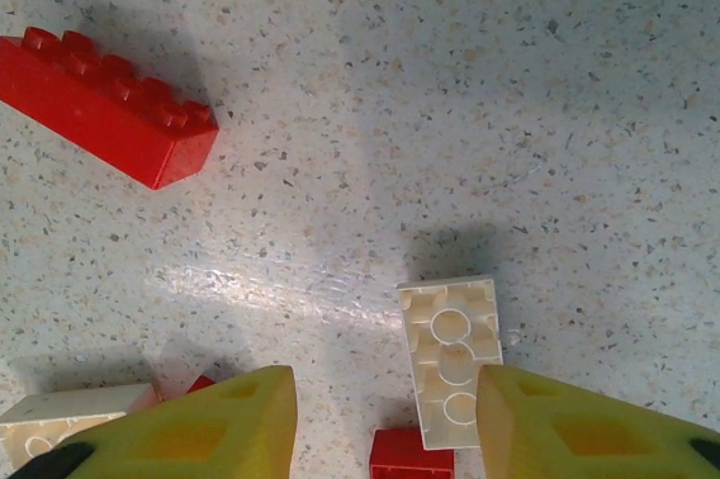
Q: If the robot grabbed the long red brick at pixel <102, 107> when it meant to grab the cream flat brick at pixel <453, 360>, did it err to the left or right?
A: Left.
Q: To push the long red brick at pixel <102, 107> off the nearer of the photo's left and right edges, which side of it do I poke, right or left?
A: Right.
